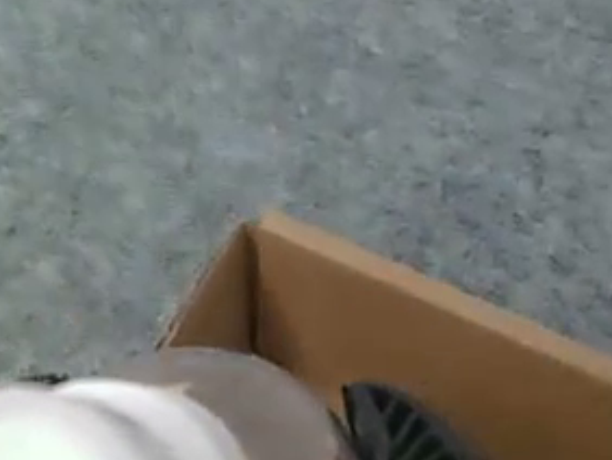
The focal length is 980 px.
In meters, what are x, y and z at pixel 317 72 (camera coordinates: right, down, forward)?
(0.004, -0.053, 0.328)

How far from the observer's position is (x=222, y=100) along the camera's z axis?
0.320 meters

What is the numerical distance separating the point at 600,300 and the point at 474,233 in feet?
0.129

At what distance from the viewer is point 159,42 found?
1.084 ft

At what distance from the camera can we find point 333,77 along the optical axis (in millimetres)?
327

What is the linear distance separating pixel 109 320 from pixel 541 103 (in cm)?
15.5

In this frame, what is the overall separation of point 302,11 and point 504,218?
0.342 feet

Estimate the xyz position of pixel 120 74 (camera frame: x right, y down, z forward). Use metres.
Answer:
(-0.062, -0.052, 0.322)

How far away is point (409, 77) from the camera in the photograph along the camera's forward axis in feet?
1.074

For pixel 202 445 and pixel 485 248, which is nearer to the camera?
pixel 202 445

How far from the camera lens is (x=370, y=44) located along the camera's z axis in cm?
33.5

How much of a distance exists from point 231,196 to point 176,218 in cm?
1.8

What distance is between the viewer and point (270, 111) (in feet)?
1.046

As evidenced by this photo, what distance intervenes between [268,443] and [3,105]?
0.235m

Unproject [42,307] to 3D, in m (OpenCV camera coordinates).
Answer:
(-0.075, 0.022, 0.276)

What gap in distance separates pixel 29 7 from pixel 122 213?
90 millimetres

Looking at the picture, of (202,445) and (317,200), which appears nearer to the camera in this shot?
(202,445)

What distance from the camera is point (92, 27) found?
0.331 metres

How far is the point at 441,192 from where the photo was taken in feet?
0.983

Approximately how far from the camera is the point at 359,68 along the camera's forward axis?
329mm

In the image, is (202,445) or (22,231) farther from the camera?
(22,231)
